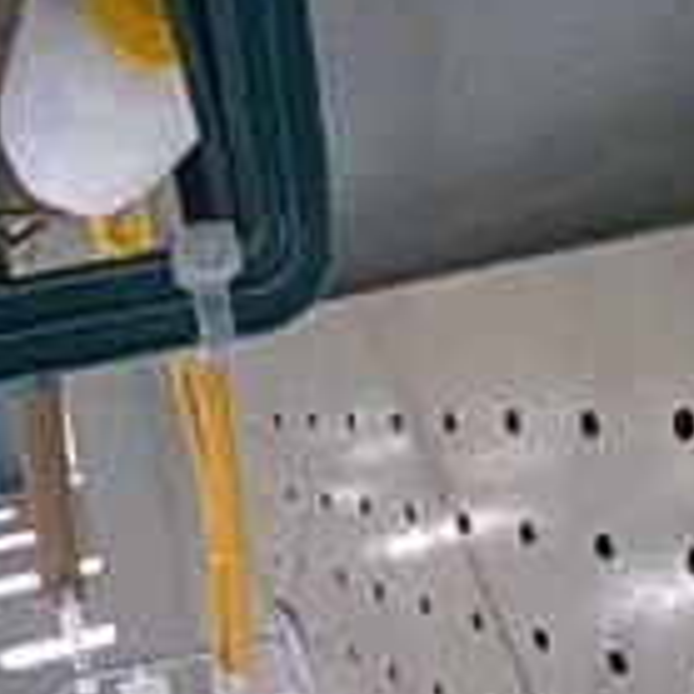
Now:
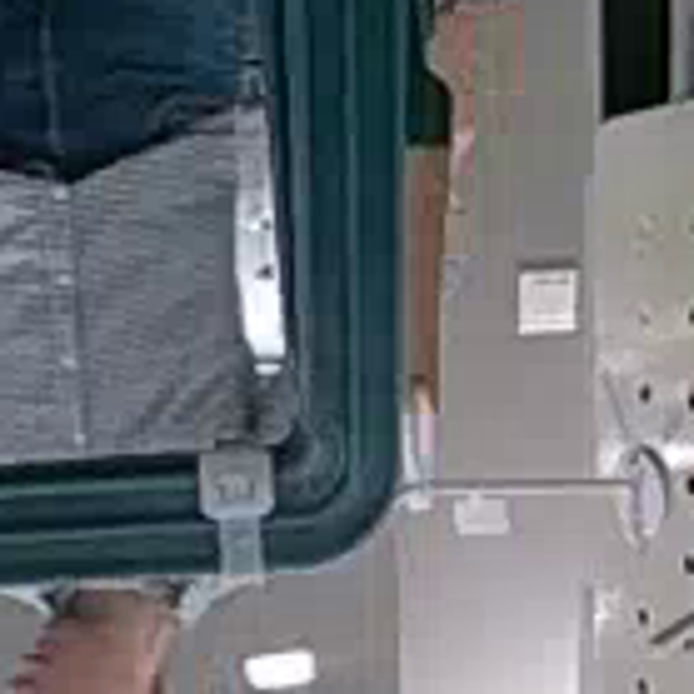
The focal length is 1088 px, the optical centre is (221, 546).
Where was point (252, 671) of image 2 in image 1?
out of view
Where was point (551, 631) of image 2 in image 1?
out of view
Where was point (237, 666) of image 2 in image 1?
out of view
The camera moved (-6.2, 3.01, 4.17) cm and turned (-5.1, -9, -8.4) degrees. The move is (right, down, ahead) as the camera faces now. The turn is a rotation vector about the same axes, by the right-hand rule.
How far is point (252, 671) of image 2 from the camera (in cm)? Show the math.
In image 1: out of view, so can't triangulate
Estimated depth: about 340.8 cm
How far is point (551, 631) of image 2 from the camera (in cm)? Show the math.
In image 1: out of view, so can't triangulate
Estimated depth: about 234.2 cm
